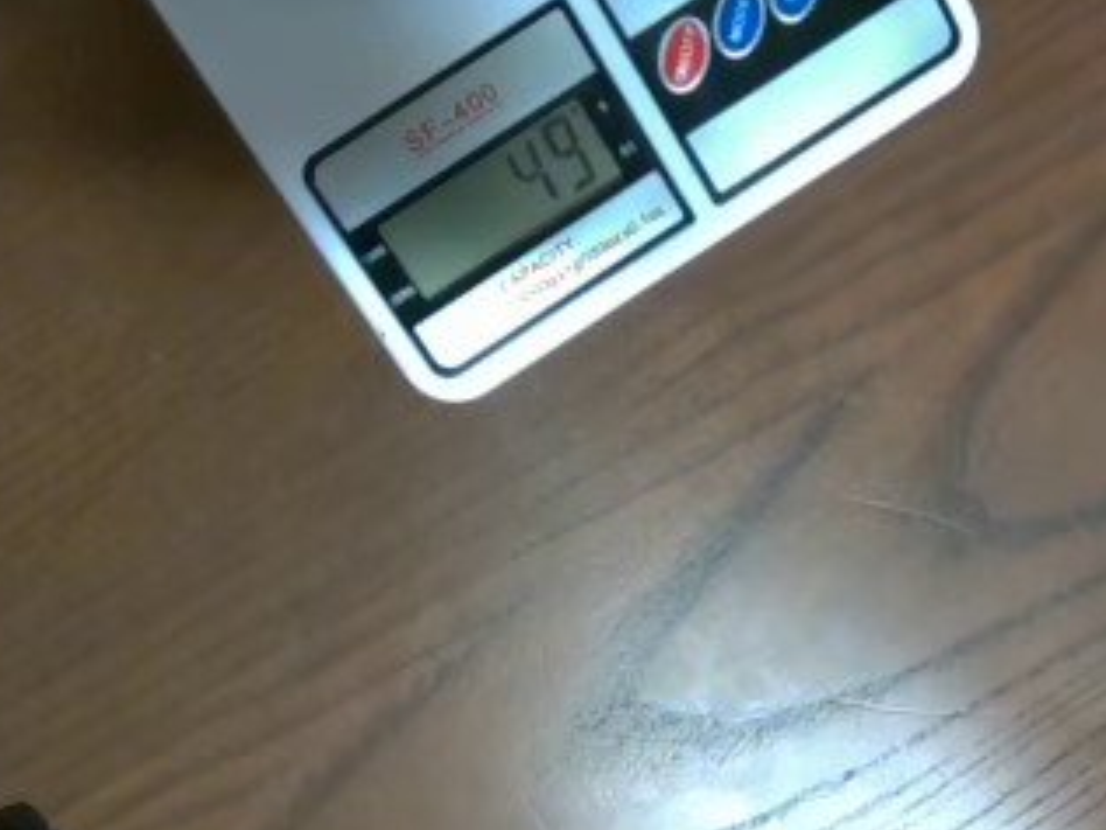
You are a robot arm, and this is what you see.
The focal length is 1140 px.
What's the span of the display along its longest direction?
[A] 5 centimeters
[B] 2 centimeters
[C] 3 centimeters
A
